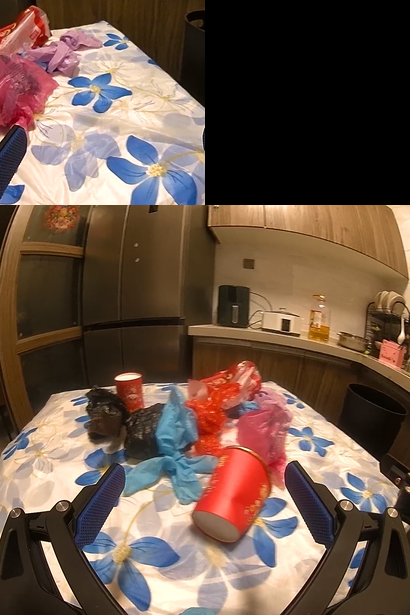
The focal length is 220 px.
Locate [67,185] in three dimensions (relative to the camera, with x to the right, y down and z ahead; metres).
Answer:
(-0.038, 0.091, 0.222)

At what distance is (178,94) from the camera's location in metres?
0.340

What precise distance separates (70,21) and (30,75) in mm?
827

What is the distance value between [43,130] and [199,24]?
466 millimetres

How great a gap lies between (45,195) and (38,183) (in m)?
0.016

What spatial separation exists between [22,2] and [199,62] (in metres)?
0.861

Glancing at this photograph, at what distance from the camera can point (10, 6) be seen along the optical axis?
87.3 centimetres

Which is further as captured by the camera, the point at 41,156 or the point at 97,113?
the point at 97,113

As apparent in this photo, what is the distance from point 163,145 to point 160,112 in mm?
64

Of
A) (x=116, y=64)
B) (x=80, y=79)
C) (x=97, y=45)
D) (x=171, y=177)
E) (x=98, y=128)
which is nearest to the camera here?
(x=171, y=177)

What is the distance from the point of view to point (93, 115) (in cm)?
29.7

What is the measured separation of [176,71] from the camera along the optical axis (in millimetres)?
1083

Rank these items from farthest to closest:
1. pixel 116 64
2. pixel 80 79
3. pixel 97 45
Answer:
pixel 97 45 → pixel 116 64 → pixel 80 79

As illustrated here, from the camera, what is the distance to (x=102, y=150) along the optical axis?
25.4 cm

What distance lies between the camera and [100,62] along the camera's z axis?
0.424m

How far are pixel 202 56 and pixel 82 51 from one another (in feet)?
0.859

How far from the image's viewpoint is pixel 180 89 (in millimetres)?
354

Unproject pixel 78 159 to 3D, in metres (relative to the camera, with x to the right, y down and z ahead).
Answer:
(-0.028, 0.067, 0.246)

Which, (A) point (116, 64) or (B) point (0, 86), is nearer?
(B) point (0, 86)

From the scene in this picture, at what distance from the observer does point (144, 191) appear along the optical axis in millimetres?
212

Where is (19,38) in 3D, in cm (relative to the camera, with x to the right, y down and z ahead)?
(-15.2, -11.2, 36.0)

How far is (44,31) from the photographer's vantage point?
15.09 inches

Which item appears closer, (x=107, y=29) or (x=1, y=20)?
(x=107, y=29)
